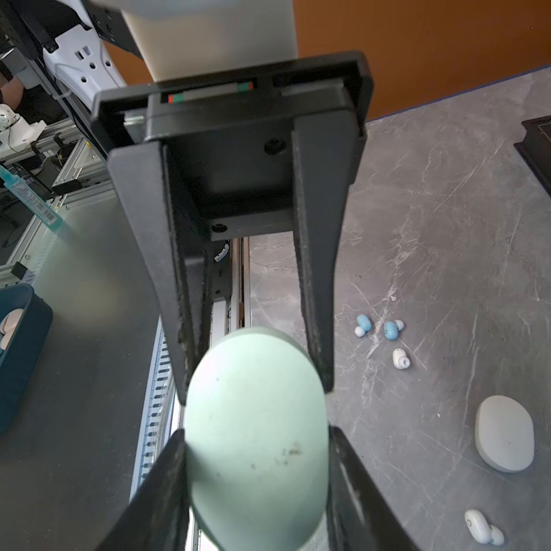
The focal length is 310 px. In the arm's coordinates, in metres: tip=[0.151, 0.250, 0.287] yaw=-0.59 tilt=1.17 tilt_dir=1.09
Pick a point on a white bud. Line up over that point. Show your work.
White bud: pixel (400, 358)
Going straight down, the gripper lands at: (255, 442)
Offset right in the image ≈ 0.098 m
Offset up in the image ≈ 0.123 m
Image right, in the arm's axes = (cos(yaw), sin(yaw)) = (cos(-0.59), sin(-0.59)) = (0.831, -0.556)
Image up, in the arm's axes = (-sin(yaw), cos(yaw)) = (0.556, 0.831)
Move = offset right × image right + offset up × image up = 0.098 × (0.831, -0.556) + 0.123 × (0.556, 0.831) = (0.150, 0.048) m
Target = tip + move = (0.151, 0.250) + (0.150, 0.048) = (0.301, 0.298) m
Length of the move = √(0.150² + 0.048²) = 0.157 m
Lined up already (within 0.02 m)? 0.157 ≥ 0.02, so no
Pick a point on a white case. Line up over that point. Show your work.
White case: pixel (504, 433)
Going straight down, the gripper lands at: (255, 442)
Offset right in the image ≈ 0.164 m
Offset up in the image ≈ 0.045 m
Image right, in the arm's axes = (cos(yaw), sin(yaw)) = (cos(-0.59), sin(-0.59)) = (0.831, -0.556)
Image up, in the arm's axes = (-sin(yaw), cos(yaw)) = (0.556, 0.831)
Move = offset right × image right + offset up × image up = 0.164 × (0.831, -0.556) + 0.045 × (0.556, 0.831) = (0.161, -0.054) m
Target = tip + move = (0.151, 0.250) + (0.161, -0.054) = (0.312, 0.196) m
Length of the move = √(0.161² + (-0.054)²) = 0.170 m
Lined up already (within 0.02 m)? 0.170 ≥ 0.02, so no
